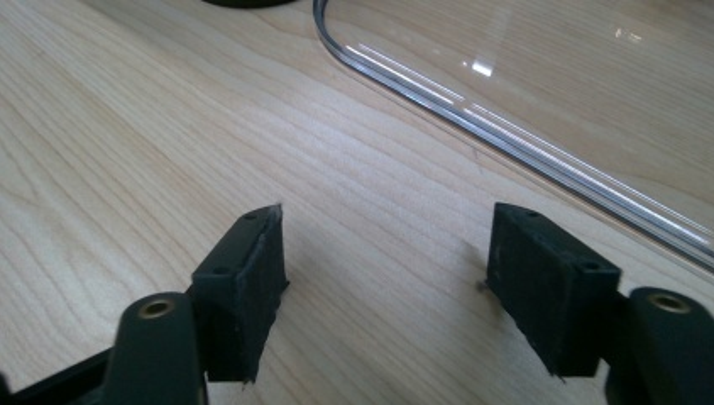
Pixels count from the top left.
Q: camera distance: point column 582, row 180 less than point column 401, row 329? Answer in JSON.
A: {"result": false}
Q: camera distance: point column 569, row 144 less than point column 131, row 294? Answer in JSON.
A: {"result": false}
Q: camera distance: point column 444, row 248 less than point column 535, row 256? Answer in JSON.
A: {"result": false}
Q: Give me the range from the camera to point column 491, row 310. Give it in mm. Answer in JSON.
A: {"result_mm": 105}
